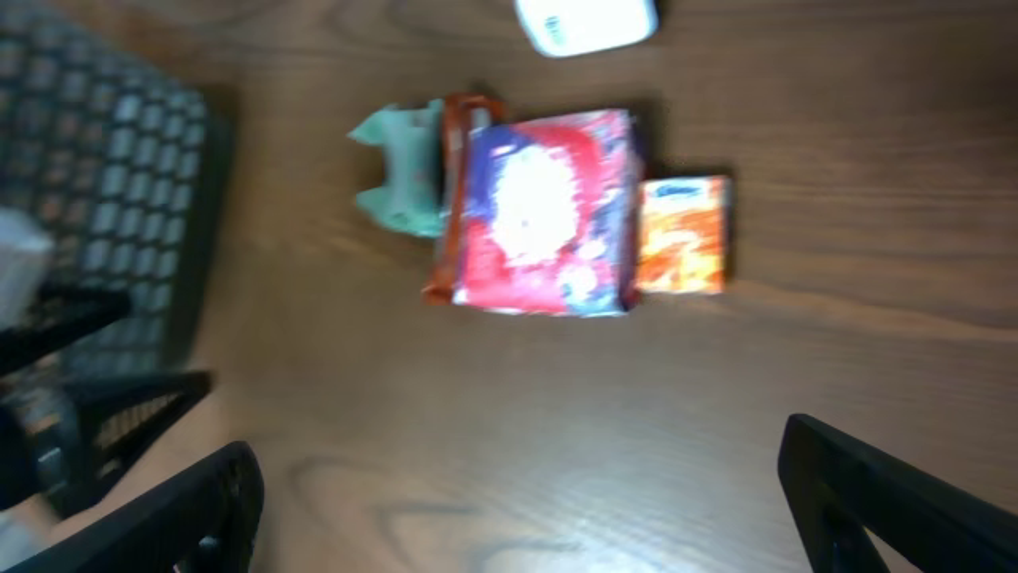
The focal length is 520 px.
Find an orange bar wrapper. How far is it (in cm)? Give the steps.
Position in the image: (684, 199)
Edges: (680, 291), (684, 177)
Apparent size = sqrt((684 - 680)**2 + (291 - 177)**2) = 114 px
Actual size ~ 7.3 cm
Depth = focal length * actual size / apparent size = 520 * 7.3 / 114 = 33.3 cm
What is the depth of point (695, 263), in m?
0.32
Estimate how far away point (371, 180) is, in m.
0.49
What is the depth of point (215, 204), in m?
0.58
